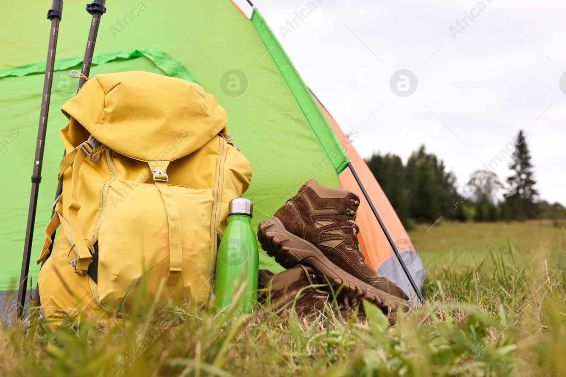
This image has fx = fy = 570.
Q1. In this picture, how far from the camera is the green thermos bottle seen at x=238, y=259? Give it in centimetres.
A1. 105.7

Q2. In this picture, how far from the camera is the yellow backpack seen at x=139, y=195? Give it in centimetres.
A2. 105.2

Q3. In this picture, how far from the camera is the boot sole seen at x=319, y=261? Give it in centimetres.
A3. 112.9

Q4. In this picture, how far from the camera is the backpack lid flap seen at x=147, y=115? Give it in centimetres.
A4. 115.1

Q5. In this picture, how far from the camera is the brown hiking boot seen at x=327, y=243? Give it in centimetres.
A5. 119.0

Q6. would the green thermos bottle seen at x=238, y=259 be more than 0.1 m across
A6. no

